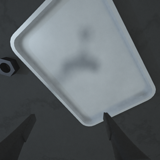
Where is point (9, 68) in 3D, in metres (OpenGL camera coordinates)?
(-0.148, 0.024, -0.210)

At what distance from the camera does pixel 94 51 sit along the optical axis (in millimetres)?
184

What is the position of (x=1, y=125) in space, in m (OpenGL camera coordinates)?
(-0.223, -0.128, -0.282)

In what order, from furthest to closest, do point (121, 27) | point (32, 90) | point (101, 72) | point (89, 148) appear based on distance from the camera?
point (89, 148) > point (32, 90) > point (101, 72) > point (121, 27)

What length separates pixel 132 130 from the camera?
26.6cm

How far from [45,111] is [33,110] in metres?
0.029

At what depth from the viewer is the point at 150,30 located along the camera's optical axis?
16.9 cm

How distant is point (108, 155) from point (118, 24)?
1.200ft

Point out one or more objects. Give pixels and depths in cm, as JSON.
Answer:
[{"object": "tray", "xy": [84, 57], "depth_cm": 19.0}, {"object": "nut", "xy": [11, 63], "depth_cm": 18.7}]

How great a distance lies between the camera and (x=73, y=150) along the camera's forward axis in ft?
1.025

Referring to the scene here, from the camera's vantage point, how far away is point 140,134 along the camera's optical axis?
271 millimetres

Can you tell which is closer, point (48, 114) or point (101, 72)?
point (101, 72)

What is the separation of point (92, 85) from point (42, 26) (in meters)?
0.143

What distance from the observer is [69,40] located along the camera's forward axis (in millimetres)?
179

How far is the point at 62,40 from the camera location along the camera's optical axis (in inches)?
7.07

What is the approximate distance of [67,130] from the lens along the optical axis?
0.909 feet

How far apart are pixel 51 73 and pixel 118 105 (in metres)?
0.167

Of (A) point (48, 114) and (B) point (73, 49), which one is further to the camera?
(A) point (48, 114)
